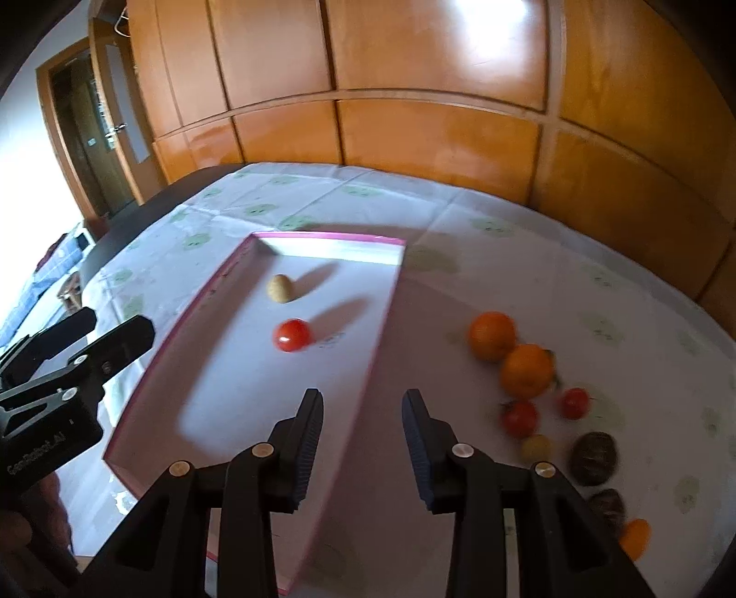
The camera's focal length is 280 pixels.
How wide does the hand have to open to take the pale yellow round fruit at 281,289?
1.1 inches
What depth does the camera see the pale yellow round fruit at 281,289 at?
9.9 inches
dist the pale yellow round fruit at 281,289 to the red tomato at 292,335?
2.1 inches
